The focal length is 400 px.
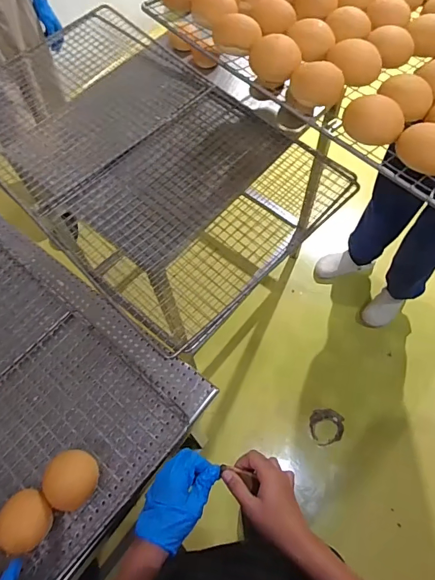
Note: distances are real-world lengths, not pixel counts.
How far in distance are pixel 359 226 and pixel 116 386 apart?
48.46 inches

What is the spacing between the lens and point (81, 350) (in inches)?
27.79

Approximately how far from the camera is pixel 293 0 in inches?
27.54

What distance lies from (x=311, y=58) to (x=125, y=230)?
0.460 m

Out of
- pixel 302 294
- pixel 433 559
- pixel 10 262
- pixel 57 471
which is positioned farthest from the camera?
pixel 302 294

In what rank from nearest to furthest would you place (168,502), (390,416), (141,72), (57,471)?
(168,502), (57,471), (141,72), (390,416)

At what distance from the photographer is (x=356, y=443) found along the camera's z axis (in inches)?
56.03

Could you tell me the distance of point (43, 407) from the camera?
0.668 meters

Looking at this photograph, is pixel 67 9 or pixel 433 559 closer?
pixel 433 559

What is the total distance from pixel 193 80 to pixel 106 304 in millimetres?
621

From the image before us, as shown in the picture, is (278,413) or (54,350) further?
(278,413)

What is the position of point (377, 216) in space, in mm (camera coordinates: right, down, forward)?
(602, -277, 1511)

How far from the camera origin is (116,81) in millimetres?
1018

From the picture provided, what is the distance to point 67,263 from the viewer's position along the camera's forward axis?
790 mm

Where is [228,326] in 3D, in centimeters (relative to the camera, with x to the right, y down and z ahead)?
(4.7, 15.0, 163.5)

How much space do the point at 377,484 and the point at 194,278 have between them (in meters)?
1.067

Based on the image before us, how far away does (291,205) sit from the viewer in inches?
32.97

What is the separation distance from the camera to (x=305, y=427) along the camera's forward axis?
4.751ft

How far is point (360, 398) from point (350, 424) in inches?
4.26

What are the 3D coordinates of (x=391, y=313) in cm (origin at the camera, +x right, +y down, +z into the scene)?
(70.1, 9.5, 161.5)

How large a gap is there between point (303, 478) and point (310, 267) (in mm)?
816

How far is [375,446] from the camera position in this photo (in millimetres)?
1424

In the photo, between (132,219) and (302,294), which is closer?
(132,219)
